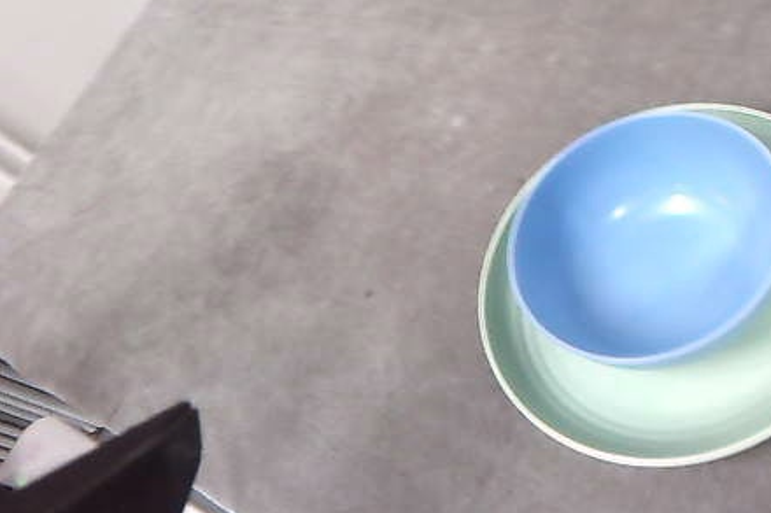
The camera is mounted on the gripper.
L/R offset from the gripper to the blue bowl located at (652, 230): Right by 0.090 m
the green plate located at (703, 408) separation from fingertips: 0.274 m
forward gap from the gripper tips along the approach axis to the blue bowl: 0.304 m
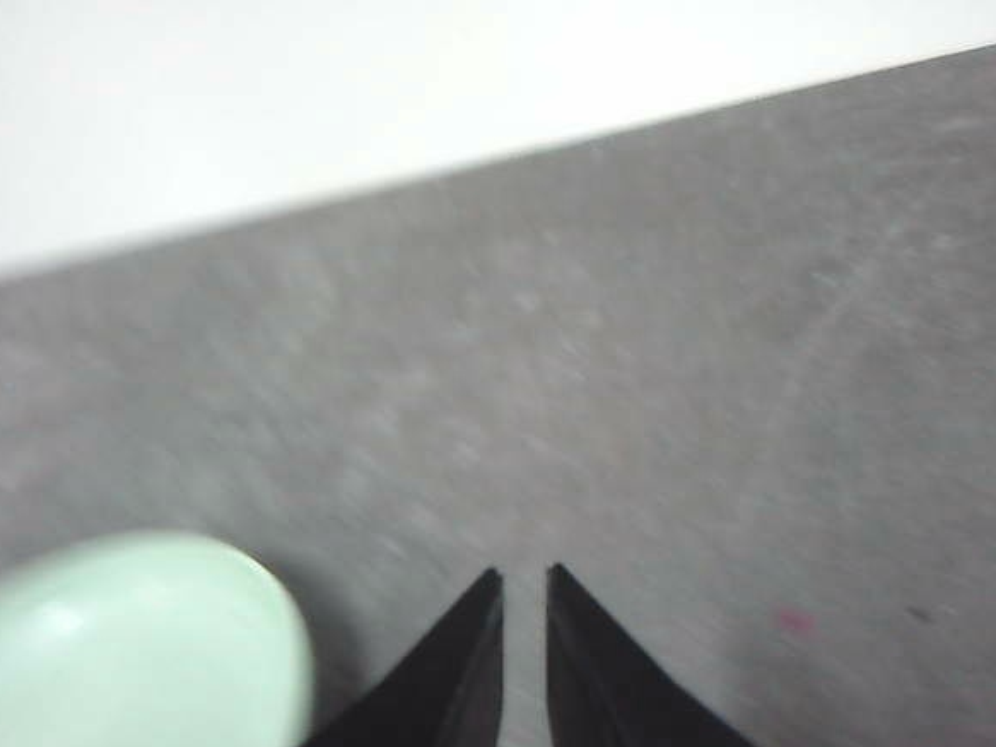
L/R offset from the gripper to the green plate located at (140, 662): Left by 0.149 m
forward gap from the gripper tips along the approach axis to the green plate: 0.143 m
